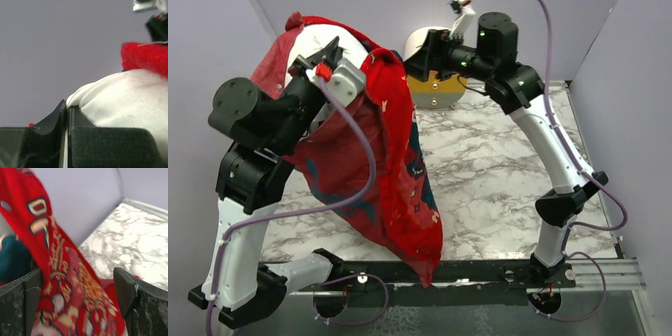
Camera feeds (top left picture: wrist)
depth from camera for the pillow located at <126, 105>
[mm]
Approximately 122mm
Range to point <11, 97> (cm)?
Approximately 64.3cm
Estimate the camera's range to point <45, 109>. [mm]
Approximately 696mm
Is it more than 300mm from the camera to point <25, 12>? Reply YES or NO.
YES
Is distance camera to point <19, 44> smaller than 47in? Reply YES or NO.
YES
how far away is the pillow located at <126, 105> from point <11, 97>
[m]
Approximately 0.654m
